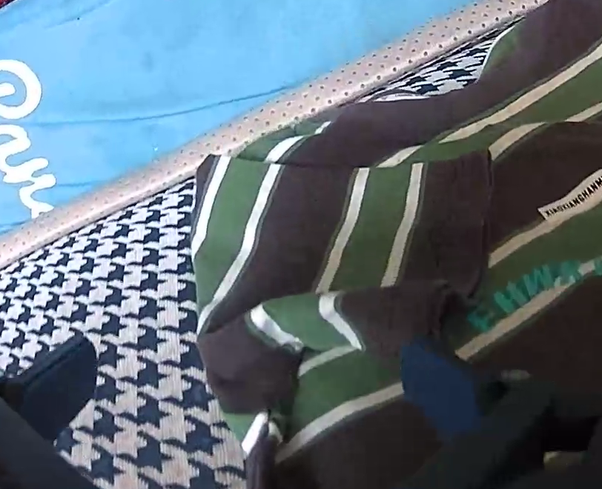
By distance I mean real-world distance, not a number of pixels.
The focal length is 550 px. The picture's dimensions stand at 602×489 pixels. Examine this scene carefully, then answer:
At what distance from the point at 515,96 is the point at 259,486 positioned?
0.231 m

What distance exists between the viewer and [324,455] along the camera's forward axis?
0.611 ft

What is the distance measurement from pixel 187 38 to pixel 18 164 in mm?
172

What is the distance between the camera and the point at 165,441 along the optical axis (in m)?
0.228

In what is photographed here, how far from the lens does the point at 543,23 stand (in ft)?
0.970

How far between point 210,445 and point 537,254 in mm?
157

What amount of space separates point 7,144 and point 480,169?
35.5 cm

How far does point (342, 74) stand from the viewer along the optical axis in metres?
0.391

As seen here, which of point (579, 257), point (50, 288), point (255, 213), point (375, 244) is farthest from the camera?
point (50, 288)

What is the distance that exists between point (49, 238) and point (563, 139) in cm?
35.8

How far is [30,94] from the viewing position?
386mm

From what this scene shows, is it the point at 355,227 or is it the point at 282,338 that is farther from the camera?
the point at 355,227

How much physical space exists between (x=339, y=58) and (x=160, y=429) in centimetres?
29.5

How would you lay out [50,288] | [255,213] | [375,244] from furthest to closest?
[50,288], [255,213], [375,244]

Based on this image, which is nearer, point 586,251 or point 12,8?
point 586,251

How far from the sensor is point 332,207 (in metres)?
0.280

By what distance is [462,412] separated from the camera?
0.106 metres

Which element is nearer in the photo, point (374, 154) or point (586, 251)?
point (586, 251)

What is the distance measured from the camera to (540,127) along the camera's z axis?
0.829 ft

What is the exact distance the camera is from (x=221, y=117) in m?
0.410

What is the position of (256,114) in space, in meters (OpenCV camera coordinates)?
(-0.032, -0.095, 0.394)

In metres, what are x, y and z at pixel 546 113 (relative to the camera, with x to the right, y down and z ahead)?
(0.130, -0.066, 0.263)

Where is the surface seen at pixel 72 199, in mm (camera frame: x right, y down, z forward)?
(-179, -34, 407)
